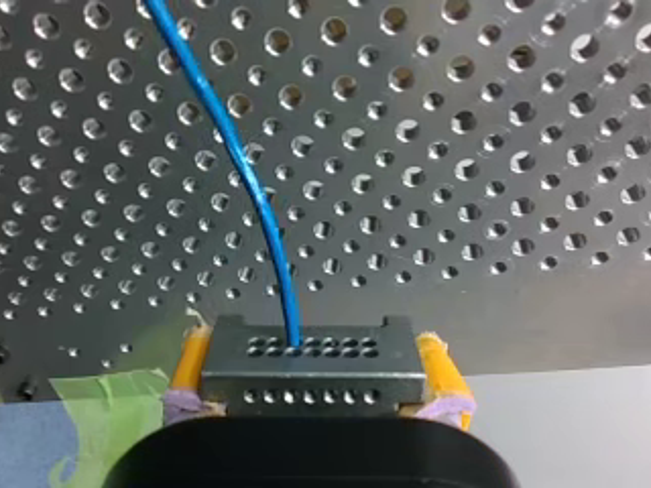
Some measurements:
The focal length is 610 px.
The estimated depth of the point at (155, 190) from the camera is 254 mm.
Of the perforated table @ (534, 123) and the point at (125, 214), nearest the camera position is the perforated table @ (534, 123).
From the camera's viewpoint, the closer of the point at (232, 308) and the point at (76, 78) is the point at (76, 78).
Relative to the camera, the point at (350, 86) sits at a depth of 224 mm.
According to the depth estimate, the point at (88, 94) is 231 mm from the camera.
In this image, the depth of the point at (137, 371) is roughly 327 mm.
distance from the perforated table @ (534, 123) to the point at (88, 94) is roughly 165 mm
